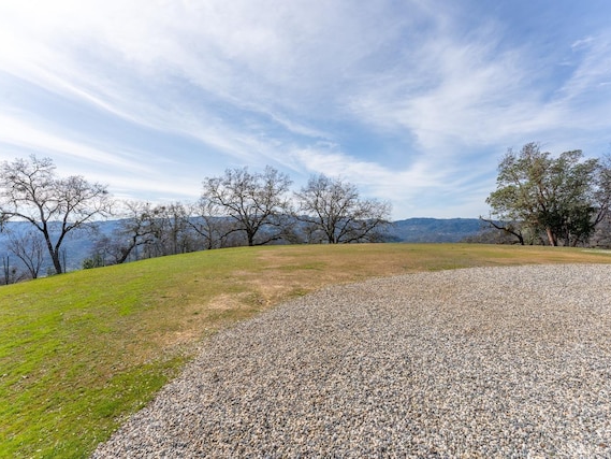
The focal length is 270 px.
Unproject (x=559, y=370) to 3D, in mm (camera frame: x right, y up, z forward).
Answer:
(4859, -2689, 4925)

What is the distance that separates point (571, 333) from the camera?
646 centimetres

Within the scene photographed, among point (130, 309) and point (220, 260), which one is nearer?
point (130, 309)

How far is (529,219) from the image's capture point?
30.8m

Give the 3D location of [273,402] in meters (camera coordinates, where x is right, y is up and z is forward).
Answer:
(-0.52, -2.88, 4.47)

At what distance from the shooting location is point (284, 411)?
4.25 metres

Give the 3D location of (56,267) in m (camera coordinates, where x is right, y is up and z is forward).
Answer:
(-23.11, -3.55, 25.82)

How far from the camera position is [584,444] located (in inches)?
128

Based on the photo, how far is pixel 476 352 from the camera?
5773 mm

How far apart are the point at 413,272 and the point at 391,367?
34.1 feet

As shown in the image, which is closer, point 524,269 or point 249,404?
point 249,404

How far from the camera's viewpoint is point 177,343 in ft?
23.4

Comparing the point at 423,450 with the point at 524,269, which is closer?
the point at 423,450

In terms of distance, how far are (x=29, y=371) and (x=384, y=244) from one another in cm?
2932

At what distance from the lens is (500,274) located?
13.0 meters

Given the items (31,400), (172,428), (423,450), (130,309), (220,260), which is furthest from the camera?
(220,260)

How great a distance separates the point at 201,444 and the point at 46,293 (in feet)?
48.9

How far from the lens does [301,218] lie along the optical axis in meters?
43.2

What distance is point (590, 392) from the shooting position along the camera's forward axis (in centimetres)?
423

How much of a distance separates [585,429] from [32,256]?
58.0m

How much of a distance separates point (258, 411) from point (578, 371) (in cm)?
592

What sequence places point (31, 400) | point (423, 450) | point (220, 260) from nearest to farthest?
point (423, 450) → point (31, 400) → point (220, 260)

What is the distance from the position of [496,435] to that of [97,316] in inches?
445
